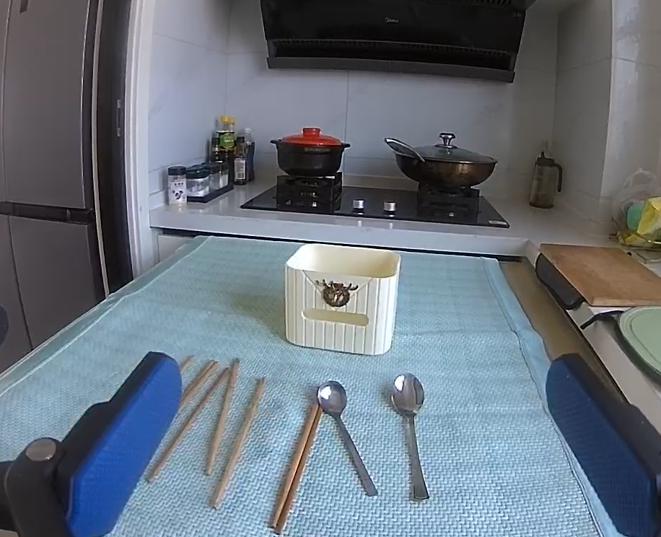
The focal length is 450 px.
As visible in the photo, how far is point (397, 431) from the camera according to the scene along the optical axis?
492 millimetres

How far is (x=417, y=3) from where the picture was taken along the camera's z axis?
1.208 metres

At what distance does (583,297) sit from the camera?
2.220 ft

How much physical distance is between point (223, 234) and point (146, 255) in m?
0.245

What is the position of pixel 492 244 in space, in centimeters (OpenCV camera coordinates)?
(40.2, -5.6, 105.4)

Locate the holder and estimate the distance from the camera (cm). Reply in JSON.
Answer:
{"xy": [341, 297], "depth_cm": 62.6}

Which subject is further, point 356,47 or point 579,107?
point 356,47

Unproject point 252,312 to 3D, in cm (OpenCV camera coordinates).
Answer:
(-13.6, 7.9, 77.0)

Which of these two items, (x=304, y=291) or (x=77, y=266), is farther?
(x=77, y=266)

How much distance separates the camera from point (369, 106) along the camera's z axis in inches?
60.86

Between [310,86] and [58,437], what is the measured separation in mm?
1452

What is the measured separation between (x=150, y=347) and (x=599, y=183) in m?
1.153

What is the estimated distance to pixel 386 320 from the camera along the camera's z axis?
63.7 centimetres

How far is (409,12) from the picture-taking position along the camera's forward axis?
4.068 feet

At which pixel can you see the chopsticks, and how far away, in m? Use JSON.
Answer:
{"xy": [221, 421], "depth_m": 0.481}

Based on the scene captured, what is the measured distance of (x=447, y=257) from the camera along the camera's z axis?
3.438ft

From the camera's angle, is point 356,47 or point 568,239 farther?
point 356,47

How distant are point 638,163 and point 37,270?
1.897 metres

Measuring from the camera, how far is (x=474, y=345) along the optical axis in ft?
2.218
